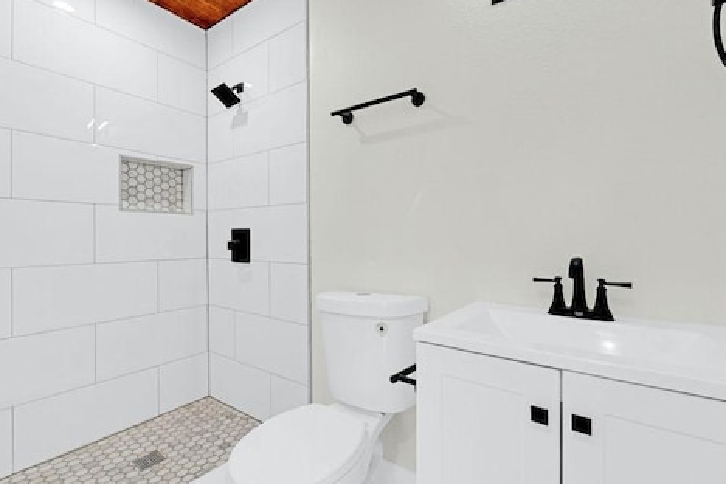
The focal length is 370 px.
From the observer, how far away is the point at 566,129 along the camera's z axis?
110 cm

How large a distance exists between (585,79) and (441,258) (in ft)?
2.24

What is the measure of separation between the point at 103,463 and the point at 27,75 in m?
1.68

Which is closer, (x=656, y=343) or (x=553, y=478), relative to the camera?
(x=553, y=478)

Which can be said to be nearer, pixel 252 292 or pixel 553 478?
pixel 553 478

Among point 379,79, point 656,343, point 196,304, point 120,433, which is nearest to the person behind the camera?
point 656,343

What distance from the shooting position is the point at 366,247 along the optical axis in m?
1.54

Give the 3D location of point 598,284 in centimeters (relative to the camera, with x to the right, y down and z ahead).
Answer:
(62, 11, 101)

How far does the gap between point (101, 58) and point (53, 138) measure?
1.55ft

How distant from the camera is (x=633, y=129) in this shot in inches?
39.9

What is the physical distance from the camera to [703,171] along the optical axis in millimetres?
938

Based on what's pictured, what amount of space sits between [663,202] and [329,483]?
43.8 inches

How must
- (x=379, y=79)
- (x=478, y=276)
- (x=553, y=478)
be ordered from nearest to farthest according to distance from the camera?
(x=553, y=478) → (x=478, y=276) → (x=379, y=79)

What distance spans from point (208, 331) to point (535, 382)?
194 cm

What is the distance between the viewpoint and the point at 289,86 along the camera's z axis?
1.79 meters

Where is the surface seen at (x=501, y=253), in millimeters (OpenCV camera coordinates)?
(444, 36, 1217)

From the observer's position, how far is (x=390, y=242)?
4.83 feet

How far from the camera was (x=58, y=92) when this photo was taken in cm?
161

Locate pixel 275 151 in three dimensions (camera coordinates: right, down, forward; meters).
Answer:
(-0.44, -0.45, 1.84)

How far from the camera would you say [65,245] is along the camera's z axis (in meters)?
1.64

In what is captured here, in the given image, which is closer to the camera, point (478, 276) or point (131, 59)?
point (478, 276)

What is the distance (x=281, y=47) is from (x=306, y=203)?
0.81 metres

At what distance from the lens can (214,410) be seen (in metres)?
2.05
